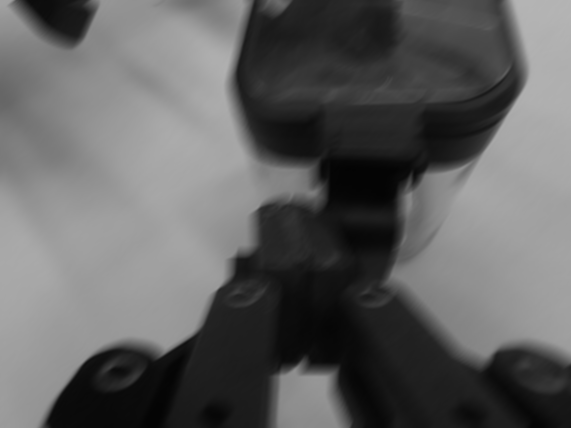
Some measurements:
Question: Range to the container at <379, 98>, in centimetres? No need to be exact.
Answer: Approx. 10 centimetres

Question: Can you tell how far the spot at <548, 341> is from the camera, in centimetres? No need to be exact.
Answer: Approx. 15 centimetres

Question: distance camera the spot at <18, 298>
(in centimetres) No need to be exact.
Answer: Approx. 17 centimetres

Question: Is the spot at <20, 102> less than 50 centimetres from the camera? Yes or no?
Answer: Yes

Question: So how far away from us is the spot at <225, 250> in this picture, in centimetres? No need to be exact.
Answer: Approx. 18 centimetres

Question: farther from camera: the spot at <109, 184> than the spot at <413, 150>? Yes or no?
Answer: Yes

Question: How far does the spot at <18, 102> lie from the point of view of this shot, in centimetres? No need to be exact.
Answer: Approx. 24 centimetres

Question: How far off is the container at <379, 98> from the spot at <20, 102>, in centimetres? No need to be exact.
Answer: Approx. 25 centimetres

